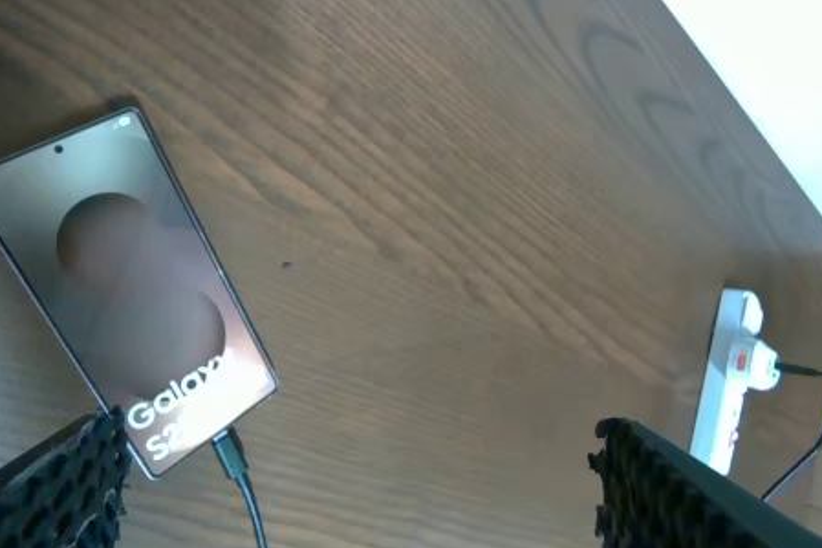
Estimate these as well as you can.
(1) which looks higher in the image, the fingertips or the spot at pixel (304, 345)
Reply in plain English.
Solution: In the image, the spot at pixel (304, 345) appears higher than the fingertips.
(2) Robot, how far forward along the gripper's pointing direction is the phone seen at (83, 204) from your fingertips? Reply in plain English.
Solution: Along the tool axis, the phone seen at (83, 204) sits beyond the tool tip by 16.8 cm.
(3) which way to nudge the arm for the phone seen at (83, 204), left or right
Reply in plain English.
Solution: The phone seen at (83, 204) is positioned to the gripper's left.
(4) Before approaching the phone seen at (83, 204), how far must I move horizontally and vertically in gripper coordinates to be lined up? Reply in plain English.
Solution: To line the gripper up with the phone seen at (83, 204) in its own frame, it should move 12.8 cm to the left and 2.7 cm down.
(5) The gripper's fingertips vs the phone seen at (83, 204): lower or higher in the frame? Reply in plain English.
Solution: The gripper's fingertips are lower in the frame.
